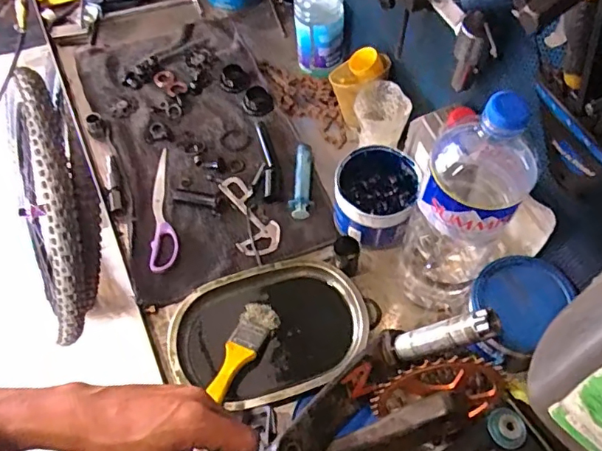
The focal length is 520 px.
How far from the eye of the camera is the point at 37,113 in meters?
1.071

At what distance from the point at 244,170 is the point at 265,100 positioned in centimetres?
13.5

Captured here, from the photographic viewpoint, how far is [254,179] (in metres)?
0.717

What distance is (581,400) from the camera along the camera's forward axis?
0.140 metres

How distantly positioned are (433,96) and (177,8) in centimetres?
54.7

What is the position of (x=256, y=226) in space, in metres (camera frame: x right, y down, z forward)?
(-0.059, 0.001, 0.691)

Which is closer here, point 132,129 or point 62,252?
point 132,129

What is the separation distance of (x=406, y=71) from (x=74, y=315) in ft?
2.957

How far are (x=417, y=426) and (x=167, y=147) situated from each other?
19.73 inches

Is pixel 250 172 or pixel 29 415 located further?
pixel 250 172

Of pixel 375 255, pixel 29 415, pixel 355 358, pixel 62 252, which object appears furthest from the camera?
pixel 62 252

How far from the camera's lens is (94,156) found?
754mm

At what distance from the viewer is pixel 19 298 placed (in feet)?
5.555

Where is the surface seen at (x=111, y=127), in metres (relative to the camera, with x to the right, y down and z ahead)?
(-0.281, -0.144, 0.770)

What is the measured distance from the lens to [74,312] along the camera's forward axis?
3.747 ft

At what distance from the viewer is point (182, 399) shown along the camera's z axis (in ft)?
1.265

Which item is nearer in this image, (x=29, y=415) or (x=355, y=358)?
(x=29, y=415)

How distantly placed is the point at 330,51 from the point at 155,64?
286 millimetres

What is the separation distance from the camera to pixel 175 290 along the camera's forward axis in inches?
24.98

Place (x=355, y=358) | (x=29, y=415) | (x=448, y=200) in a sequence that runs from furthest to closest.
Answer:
(x=355, y=358) > (x=448, y=200) > (x=29, y=415)

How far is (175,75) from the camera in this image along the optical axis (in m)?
0.828

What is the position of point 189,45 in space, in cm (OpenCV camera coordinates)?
(-18.4, -29.7, 85.7)

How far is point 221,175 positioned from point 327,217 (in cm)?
15.9
